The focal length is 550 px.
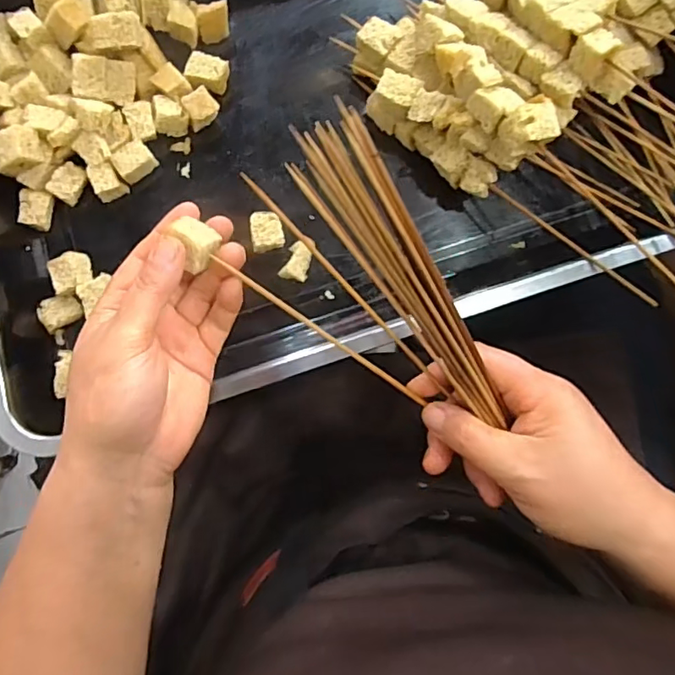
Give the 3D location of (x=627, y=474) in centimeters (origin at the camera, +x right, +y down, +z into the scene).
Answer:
(14.9, 6.6, 31.2)

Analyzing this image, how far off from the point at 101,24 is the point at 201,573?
0.441 m

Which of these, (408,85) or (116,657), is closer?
(116,657)

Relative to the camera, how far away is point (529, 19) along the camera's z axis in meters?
0.390

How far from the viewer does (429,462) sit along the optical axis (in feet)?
1.146

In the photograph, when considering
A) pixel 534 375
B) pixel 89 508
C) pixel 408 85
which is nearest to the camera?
pixel 89 508

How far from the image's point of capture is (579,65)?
14.88 inches

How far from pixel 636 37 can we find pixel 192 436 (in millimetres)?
448

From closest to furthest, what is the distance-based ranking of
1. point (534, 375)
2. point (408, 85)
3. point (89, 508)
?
1. point (89, 508)
2. point (534, 375)
3. point (408, 85)

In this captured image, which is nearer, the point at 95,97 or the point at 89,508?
the point at 89,508

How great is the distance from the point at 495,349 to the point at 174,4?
37.1 centimetres

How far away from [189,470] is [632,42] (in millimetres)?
510

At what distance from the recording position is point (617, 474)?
309 millimetres

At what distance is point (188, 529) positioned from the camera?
1.544ft

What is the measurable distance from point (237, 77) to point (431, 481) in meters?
0.374

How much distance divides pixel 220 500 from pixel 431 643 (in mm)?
250

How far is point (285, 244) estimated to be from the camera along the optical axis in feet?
1.421

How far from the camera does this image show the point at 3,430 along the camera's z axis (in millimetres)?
358

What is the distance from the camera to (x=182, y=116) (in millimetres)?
417

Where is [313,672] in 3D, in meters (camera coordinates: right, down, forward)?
(-0.013, 0.146, 0.274)

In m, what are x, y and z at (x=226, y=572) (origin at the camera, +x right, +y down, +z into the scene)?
(-0.094, 0.182, 0.474)

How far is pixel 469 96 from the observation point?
389 mm
